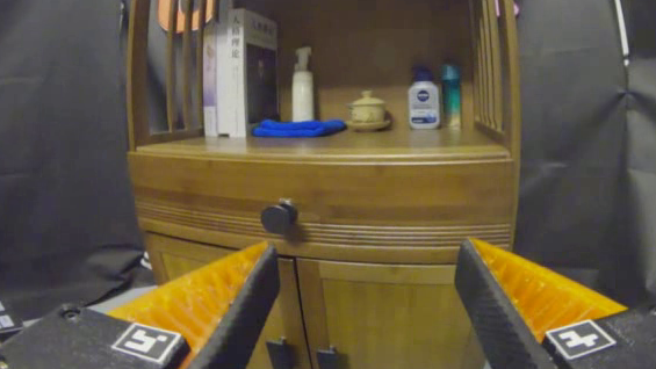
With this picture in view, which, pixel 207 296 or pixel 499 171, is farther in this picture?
pixel 499 171

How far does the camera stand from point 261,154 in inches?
18.95

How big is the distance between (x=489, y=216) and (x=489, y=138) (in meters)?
0.160

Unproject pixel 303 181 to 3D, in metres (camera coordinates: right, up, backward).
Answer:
(-0.029, 0.003, -0.455)

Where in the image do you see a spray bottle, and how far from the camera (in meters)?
(303, 85), 0.736 meters

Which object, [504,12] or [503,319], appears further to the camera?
[504,12]

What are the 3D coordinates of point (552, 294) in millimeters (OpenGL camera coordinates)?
(69, -46, -101)

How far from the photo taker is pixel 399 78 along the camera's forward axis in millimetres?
728

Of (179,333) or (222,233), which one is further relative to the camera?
(222,233)

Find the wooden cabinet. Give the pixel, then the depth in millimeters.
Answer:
[323,326], 520 millimeters

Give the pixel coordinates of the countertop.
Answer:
(323, 145)

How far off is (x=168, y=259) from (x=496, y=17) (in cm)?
64.9

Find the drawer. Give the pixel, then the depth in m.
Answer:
[323, 204], 0.456 m

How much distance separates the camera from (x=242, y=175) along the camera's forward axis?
477 mm

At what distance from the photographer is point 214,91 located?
2.217ft

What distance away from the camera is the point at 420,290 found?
457mm

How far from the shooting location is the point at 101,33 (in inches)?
44.26

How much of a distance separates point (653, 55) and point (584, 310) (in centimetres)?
94.3

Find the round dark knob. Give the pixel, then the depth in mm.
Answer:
(279,215), 434 mm

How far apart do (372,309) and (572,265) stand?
2.546 ft

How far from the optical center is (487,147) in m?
0.430

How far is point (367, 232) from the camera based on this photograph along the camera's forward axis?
1.479 feet

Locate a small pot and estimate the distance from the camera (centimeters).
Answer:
[367,110], 68.8 centimeters
